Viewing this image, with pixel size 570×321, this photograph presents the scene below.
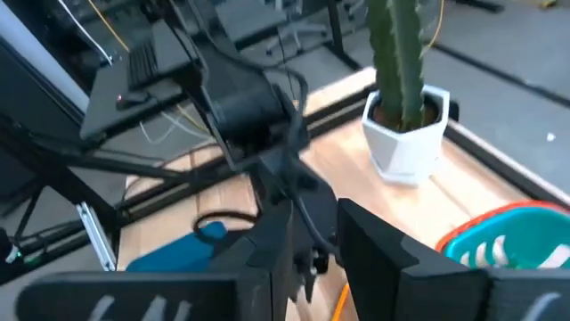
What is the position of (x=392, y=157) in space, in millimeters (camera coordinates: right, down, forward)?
(174, -6, 489)

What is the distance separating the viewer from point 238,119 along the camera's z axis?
10.83 inches

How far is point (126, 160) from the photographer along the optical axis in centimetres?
59.6

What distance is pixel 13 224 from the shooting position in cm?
228.6

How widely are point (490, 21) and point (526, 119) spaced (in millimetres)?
1407

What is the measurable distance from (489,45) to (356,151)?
8.047 ft

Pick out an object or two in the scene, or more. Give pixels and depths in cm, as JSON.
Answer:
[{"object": "potted cactus", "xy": [402, 72], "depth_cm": 40.7}]

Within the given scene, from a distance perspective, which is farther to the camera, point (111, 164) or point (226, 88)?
point (111, 164)

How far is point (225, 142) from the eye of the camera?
0.286 m

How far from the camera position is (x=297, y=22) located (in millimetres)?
3332

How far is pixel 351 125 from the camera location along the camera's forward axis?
2.307ft

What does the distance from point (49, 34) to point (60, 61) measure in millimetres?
307

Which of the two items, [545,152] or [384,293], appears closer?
[384,293]

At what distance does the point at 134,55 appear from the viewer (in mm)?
1267

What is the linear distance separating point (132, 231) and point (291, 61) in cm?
275.0

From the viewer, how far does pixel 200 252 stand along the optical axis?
0.537 m

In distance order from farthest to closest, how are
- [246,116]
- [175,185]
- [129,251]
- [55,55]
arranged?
[55,55]
[175,185]
[129,251]
[246,116]

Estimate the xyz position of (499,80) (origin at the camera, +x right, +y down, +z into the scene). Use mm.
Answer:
(1480, -567, 2020)
